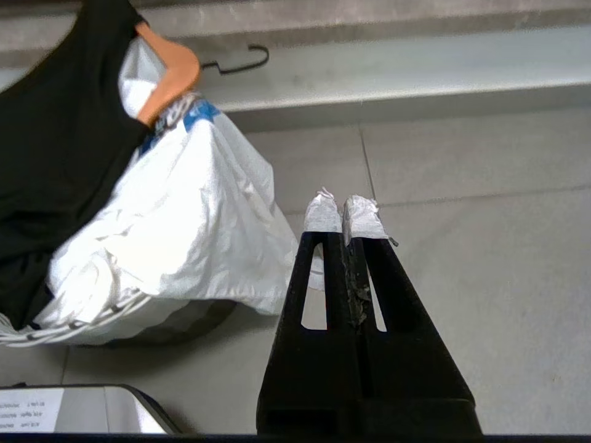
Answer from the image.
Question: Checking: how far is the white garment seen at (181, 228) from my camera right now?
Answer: 42.6 cm

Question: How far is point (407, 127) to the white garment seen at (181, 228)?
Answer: 71.3 cm

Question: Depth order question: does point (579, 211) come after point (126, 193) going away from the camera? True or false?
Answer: true

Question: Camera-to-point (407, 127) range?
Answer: 96.9 cm

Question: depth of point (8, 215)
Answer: 44.8 cm

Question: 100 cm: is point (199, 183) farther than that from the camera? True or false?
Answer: false

